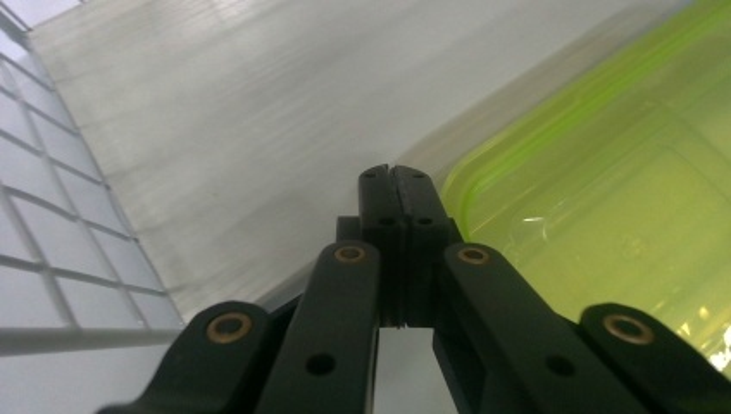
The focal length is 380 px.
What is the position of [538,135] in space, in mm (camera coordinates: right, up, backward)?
(70, 29, -151)

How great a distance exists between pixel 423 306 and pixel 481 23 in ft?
0.432

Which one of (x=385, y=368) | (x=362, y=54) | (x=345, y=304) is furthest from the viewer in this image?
(x=362, y=54)

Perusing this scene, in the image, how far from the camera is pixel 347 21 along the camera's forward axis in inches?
6.34

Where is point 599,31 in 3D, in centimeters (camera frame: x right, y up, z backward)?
(10.4, 7.8, -16.6)

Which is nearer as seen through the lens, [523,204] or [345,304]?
[345,304]

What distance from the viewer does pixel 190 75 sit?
0.500 ft

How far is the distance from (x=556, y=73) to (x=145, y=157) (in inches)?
6.70

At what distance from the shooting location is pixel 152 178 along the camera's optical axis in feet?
0.452

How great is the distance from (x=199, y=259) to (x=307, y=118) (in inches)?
2.58

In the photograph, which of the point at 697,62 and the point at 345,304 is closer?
the point at 345,304

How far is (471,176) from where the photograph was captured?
14.2cm

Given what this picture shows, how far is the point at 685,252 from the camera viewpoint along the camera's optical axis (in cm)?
13.6

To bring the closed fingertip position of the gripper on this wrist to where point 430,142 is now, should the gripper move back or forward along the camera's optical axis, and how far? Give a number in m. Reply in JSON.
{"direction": "forward", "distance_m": 0.038}

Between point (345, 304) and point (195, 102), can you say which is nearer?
point (345, 304)

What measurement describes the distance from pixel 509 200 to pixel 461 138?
0.031m

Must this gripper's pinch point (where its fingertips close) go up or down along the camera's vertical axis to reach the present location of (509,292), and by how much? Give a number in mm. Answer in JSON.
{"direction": "down", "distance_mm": 20}

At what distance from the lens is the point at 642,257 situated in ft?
0.444

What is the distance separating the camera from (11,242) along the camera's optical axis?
0.461 ft

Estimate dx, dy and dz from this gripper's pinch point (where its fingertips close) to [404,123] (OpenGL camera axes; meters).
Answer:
(0.010, 0.028, -0.039)

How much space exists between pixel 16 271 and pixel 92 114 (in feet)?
0.211

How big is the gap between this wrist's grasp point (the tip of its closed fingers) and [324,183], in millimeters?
36

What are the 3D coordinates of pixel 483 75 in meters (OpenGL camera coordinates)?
(0.049, 0.055, -0.155)

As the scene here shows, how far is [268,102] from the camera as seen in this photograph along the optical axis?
0.486ft

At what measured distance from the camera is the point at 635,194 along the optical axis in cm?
14.5

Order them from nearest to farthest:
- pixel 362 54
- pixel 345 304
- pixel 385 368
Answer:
pixel 345 304 → pixel 385 368 → pixel 362 54
